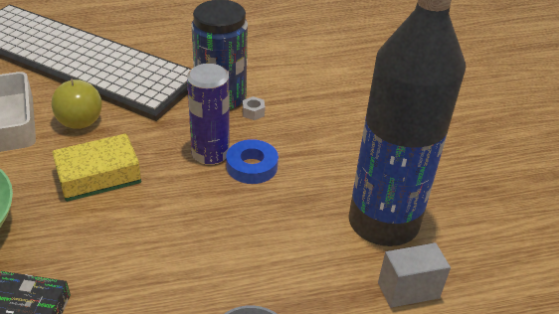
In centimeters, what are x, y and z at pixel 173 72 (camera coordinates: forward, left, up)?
(103.8, 16.8, 13.4)

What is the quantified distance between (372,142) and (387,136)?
0.025 meters

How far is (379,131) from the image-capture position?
0.709m

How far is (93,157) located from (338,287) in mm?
357

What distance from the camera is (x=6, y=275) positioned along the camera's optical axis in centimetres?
70.4

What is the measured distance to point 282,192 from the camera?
34.11 inches

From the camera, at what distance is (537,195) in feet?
2.903

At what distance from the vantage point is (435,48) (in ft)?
2.116

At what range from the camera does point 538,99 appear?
104.7 cm

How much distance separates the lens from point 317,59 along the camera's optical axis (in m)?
1.112

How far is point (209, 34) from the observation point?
909mm

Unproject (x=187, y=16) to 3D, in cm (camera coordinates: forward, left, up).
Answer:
(120.6, 16.8, 25.6)
